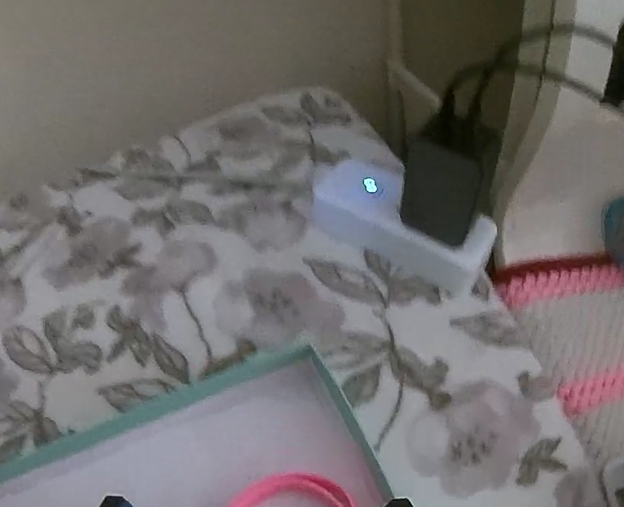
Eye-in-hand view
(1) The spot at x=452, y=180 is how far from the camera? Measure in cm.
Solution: Roughly 23.0 centimeters
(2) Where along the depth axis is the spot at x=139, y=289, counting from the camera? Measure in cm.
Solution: Roughly 28.9 centimeters
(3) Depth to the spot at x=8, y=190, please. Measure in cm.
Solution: Roughly 41.0 centimeters
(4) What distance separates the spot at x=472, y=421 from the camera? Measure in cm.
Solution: Roughly 22.3 centimeters
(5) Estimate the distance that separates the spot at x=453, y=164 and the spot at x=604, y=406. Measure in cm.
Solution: Roughly 17.1 centimeters
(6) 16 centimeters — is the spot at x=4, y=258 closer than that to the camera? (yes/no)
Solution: No
